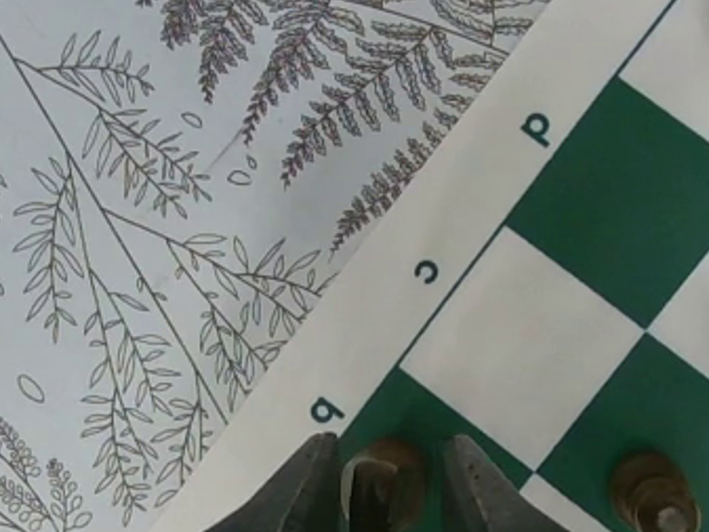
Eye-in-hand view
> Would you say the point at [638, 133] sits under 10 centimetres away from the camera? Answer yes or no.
No.
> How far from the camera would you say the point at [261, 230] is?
18.3 centimetres.
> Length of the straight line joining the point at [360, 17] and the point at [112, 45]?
5.6 centimetres.
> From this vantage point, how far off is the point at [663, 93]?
16.8 centimetres.
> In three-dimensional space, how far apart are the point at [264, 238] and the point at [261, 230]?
0.2 centimetres.
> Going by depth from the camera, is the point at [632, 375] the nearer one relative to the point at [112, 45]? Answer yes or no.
Yes.
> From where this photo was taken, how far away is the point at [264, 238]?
18.3 centimetres.
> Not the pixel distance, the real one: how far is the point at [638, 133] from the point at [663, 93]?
0.9 centimetres.
